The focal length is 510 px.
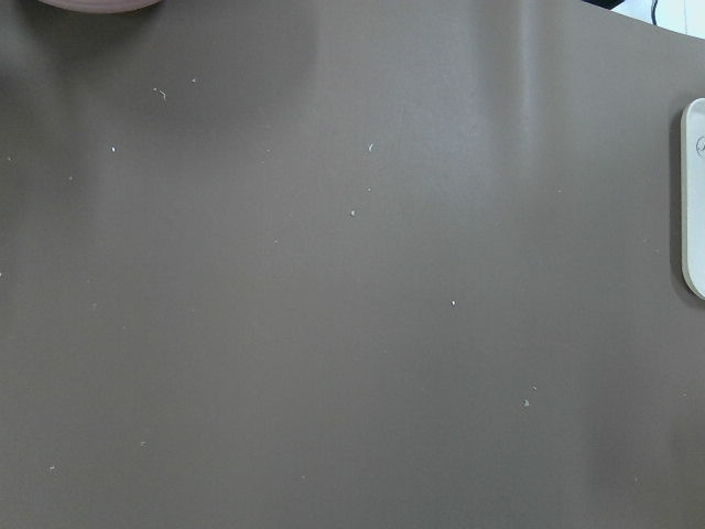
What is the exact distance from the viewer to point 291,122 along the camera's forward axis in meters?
0.408

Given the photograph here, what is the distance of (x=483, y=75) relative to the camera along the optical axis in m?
0.475

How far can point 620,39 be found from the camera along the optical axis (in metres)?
0.541

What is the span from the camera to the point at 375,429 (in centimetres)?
39.6

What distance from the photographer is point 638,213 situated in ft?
1.693

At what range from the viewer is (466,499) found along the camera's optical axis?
413mm

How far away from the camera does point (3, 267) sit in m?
0.330

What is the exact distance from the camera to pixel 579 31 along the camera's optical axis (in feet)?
1.718

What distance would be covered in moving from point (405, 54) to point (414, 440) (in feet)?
1.074

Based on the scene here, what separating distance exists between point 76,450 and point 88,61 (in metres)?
0.267

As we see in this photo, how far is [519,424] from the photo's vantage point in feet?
1.438

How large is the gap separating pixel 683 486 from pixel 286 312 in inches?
16.50

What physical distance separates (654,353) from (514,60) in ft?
1.032

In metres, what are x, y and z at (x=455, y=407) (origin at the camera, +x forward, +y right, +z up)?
(0.421, 0.084, -0.115)

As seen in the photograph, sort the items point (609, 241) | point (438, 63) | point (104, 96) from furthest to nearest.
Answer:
point (609, 241) > point (438, 63) > point (104, 96)

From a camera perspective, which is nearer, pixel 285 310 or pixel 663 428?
pixel 285 310

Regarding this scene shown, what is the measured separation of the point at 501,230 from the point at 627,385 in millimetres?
192

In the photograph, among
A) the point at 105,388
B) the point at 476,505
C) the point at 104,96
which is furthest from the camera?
the point at 476,505

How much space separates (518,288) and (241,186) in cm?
25.4

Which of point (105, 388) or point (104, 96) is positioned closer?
point (105, 388)

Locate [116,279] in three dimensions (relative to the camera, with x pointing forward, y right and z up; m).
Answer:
(0.351, -0.162, -0.008)

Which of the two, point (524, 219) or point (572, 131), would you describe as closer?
point (524, 219)

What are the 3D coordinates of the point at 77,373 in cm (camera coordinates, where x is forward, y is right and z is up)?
(33.5, -18.0, -6.9)
